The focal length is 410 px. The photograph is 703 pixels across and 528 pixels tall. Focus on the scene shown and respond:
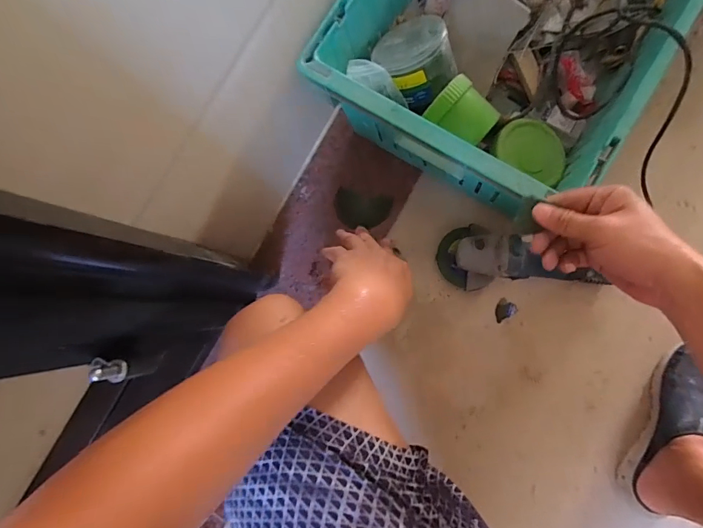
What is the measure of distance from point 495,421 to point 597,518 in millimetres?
219

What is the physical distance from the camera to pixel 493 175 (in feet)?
1.624

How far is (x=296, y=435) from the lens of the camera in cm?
38.3

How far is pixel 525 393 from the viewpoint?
0.679 meters

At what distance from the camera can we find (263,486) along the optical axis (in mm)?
374

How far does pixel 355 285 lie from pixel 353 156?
0.430m

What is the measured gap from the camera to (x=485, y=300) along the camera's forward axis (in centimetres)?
69.7

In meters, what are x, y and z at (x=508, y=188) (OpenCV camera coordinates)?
(0.196, -0.094, 0.488)

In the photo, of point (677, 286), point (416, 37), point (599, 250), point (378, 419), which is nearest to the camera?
point (677, 286)

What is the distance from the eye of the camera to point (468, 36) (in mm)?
644

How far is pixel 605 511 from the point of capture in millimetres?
633

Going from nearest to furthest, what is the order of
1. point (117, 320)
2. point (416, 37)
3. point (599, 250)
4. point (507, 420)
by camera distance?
1. point (599, 250)
2. point (117, 320)
3. point (416, 37)
4. point (507, 420)

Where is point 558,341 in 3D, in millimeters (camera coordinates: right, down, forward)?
(357, 133, 670)

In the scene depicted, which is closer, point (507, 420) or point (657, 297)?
point (657, 297)

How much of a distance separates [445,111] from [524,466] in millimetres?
587

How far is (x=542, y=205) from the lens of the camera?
372 millimetres

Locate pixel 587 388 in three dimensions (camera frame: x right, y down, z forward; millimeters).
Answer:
(404, 212, 661)

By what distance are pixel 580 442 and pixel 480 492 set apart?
7.44 inches

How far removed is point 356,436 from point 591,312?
0.483 metres

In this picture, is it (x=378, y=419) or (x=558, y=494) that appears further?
(x=558, y=494)

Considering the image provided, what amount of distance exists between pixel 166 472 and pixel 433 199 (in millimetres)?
598

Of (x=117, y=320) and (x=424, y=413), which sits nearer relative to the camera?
(x=117, y=320)

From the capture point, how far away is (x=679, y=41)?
46.8 cm
